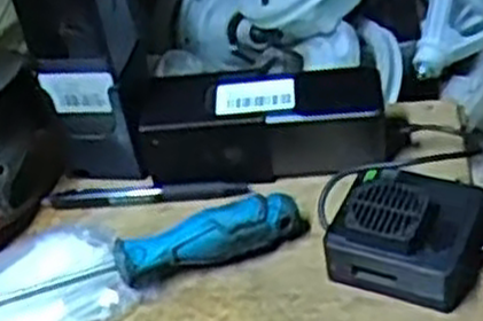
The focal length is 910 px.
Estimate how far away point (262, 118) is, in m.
0.582
